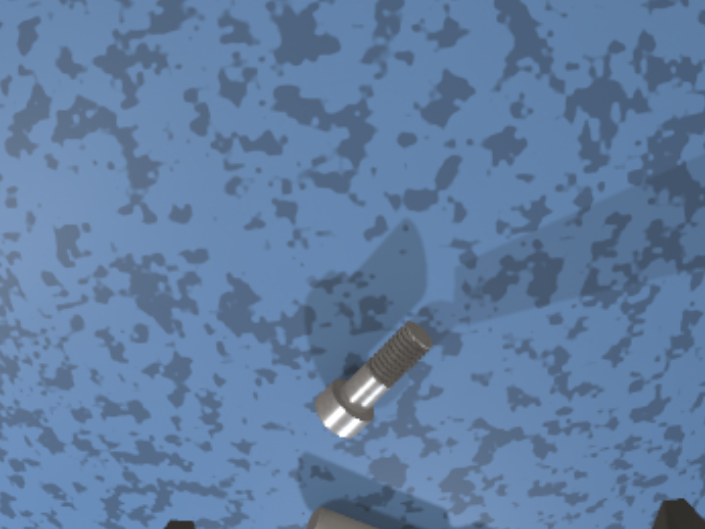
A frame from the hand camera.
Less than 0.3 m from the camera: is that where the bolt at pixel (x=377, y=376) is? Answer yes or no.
Yes
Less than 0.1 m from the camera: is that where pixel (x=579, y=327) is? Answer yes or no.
No
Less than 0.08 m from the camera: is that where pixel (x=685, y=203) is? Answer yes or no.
No
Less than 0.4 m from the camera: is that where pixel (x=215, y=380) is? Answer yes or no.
Yes
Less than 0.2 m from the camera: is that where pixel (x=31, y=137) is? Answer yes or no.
Yes
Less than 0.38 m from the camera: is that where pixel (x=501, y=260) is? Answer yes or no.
Yes
